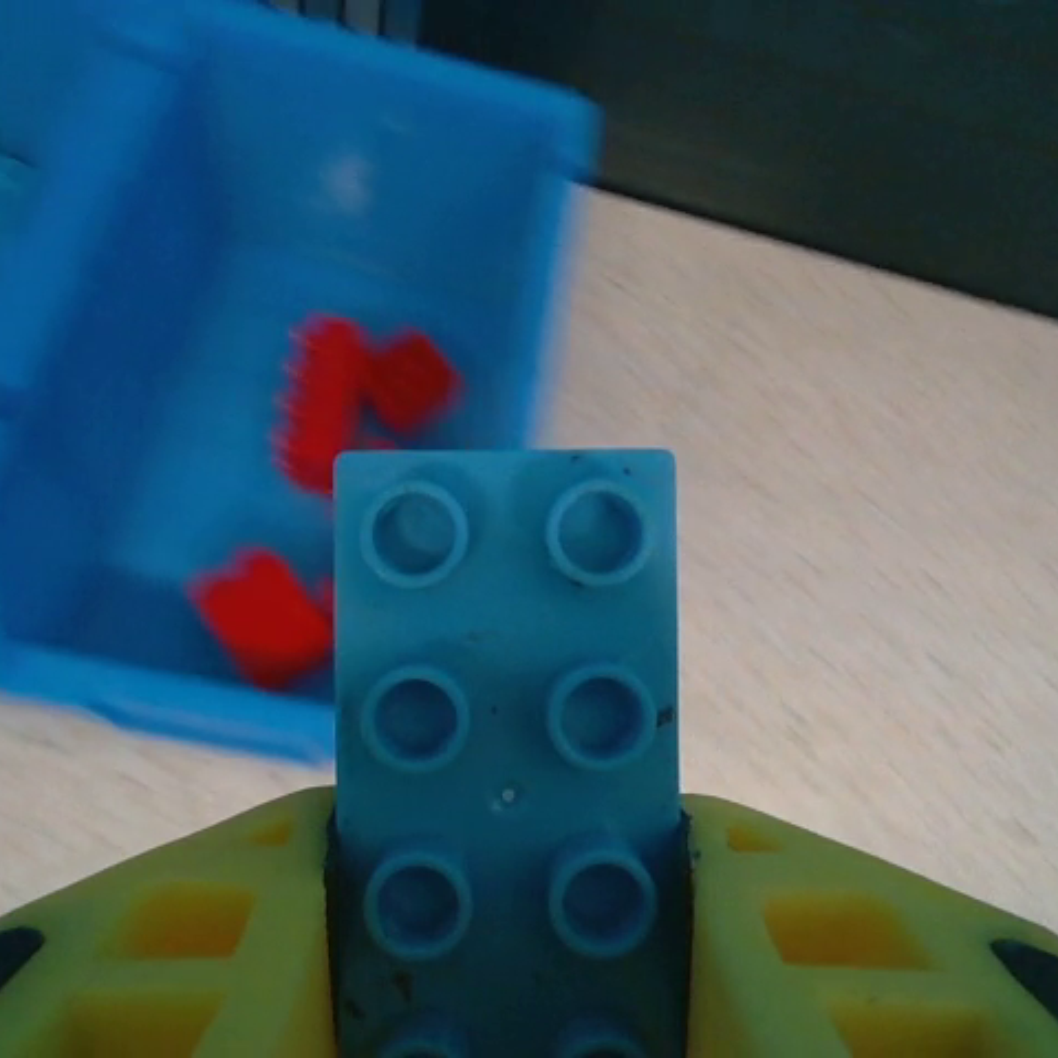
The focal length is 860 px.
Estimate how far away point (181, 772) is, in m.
0.303
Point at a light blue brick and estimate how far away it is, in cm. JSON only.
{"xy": [512, 904], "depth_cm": 7.4}
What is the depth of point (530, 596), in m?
0.077
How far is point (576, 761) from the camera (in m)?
0.074
